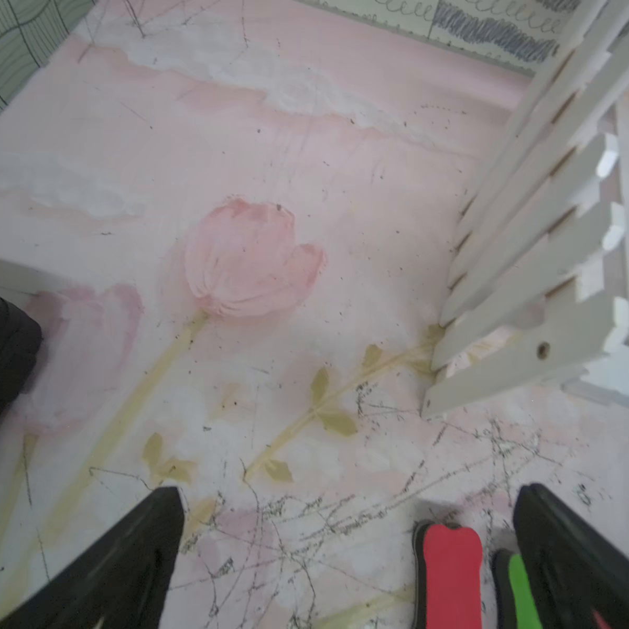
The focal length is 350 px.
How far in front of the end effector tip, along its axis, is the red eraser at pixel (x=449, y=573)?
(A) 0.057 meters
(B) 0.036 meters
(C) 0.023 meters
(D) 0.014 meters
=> A
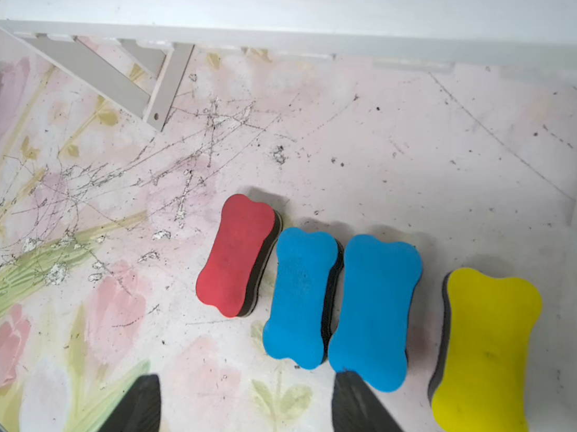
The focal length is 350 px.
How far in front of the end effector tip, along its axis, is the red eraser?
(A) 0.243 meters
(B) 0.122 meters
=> B
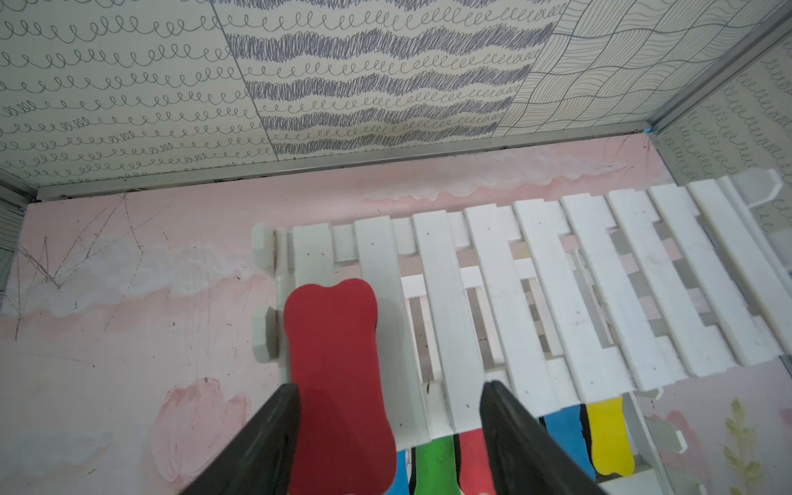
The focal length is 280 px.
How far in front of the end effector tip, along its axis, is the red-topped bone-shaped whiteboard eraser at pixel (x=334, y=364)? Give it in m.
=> 0.010 meters
